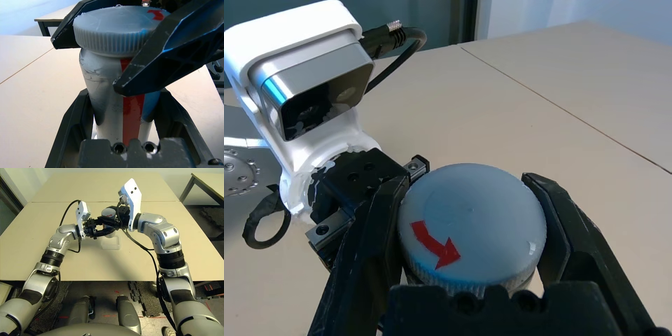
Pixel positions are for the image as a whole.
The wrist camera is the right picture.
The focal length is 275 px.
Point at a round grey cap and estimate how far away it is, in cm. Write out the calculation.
Position in the image: (472, 231)
Edge pixels: (398, 218), (545, 241)
Span in pixels = √((545 - 398)² + (241 - 218)²) = 149 px
Physical span ≈ 4.9 cm
Distance = focal length × physical span / span in pixels = 275 × 4.9 / 149 = 9.0 cm
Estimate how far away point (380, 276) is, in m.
0.081
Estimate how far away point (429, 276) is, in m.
0.082
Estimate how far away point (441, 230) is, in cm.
8.9
